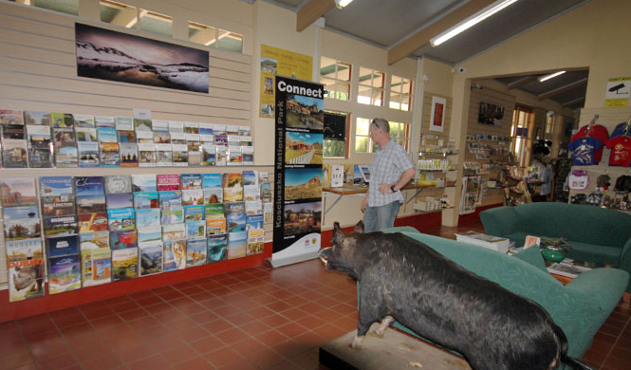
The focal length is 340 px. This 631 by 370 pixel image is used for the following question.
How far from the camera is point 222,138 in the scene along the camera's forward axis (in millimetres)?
4371

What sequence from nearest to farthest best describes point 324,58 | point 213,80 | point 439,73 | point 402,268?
point 402,268 → point 213,80 → point 324,58 → point 439,73

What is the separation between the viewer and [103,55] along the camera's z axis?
3.49 m

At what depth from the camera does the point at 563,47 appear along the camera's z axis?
21.0 feet

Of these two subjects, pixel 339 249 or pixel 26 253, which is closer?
pixel 339 249

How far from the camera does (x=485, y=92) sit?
28.4 feet

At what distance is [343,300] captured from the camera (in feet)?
12.4

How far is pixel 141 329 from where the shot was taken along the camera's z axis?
3026mm

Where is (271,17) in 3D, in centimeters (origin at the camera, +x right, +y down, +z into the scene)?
(-59, -224, 463)

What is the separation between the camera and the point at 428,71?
7.11 m

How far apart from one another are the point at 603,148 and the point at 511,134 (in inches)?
175

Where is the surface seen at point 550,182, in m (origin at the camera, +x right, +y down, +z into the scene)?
(7.67, -0.06, 11.28)

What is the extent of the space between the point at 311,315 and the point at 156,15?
369 centimetres

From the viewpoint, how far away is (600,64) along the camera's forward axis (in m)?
6.01

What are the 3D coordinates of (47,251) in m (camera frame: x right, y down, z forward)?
(-2.57, 0.65, 3.21)

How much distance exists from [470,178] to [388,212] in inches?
202

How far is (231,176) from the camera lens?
14.6 ft

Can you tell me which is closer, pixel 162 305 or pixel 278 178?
pixel 162 305

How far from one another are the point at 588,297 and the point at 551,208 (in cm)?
372

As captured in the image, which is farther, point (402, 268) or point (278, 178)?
point (278, 178)

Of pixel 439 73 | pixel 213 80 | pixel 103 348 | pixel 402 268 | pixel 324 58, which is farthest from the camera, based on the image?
pixel 439 73

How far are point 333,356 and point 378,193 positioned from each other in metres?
1.99

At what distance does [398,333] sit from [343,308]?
1.03 m
